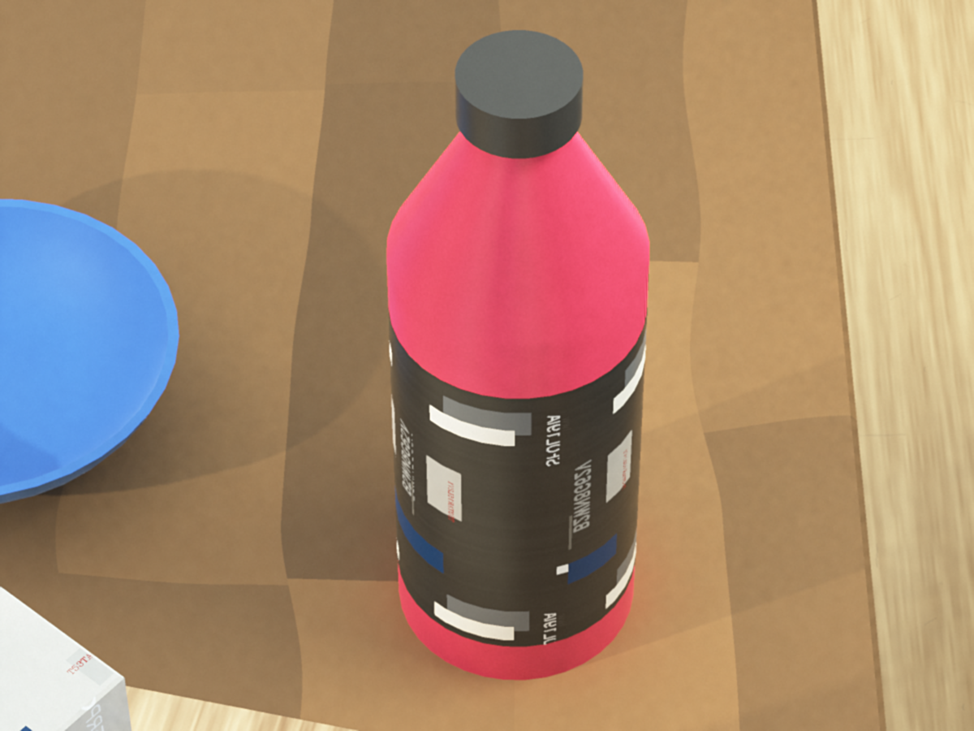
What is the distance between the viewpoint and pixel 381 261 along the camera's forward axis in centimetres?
101.0

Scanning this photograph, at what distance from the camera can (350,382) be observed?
97.8 cm

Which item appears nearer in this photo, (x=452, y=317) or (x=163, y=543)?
(x=452, y=317)

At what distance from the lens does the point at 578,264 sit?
803 mm

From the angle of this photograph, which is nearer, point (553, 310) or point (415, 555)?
point (553, 310)

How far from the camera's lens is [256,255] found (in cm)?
101.2

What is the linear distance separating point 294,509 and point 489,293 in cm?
16.5

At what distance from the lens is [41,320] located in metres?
0.988

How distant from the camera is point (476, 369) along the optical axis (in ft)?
2.675

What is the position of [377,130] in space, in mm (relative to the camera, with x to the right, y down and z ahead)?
(-34, -73, 1048)

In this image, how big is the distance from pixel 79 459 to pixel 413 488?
0.352 ft

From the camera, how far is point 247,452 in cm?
96.1

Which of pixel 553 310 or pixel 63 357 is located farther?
pixel 63 357

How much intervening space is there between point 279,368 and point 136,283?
0.048 metres

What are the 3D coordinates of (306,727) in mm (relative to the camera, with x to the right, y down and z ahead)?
(-48, 96, 896)

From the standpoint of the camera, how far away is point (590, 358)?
81.7cm

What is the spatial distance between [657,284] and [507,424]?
186 millimetres
